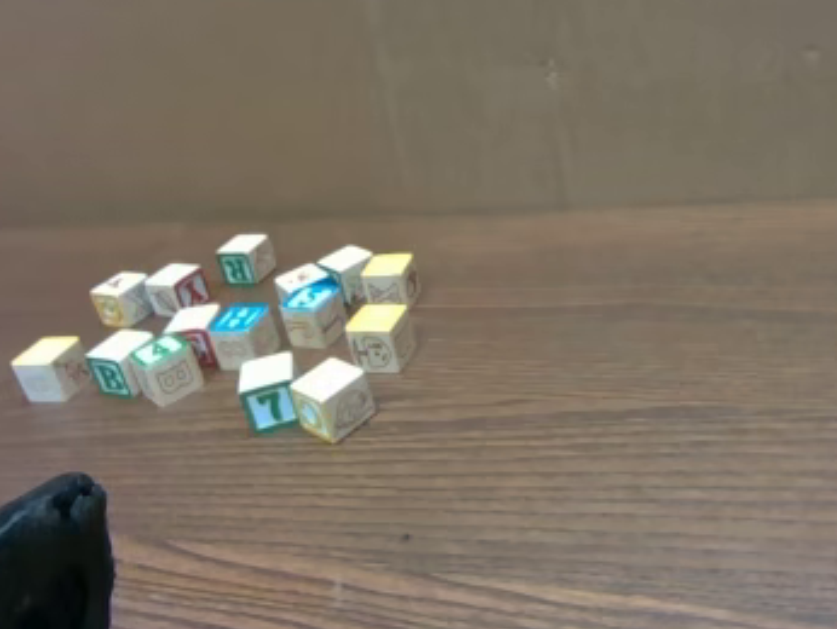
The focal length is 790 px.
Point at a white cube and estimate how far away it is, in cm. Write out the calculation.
Location: (49, 366)
Edge pixels: (41, 342), (66, 400)
Size in pixels = √((66 - 41)² + (400 - 342)²) = 63 px
Actual size ≈ 4.1 cm
Distance from the camera = focal length · actual size / size in pixels = 790 · 4.1 / 63 = 51.4 cm
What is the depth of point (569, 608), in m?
0.303
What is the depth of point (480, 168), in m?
0.670
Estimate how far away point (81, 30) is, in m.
0.747
